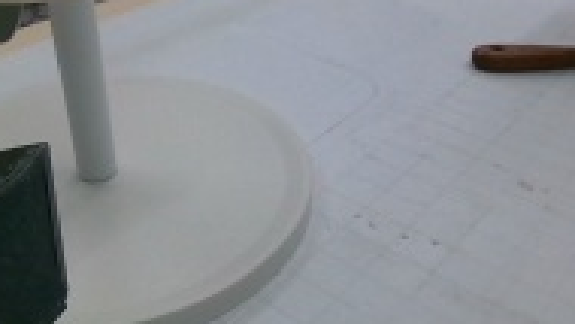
Input: What's the depth to the point at [388, 137]? No need to be exact. Write numbers in words.
Output: thirty-eight centimetres
Input: Of the point at [119, 107] and the point at [213, 240], is the latter farther from the camera? (yes/no)
Output: no
Input: The point at [373, 10] is it farther from camera than the point at [243, 301]? (yes/no)
Output: yes
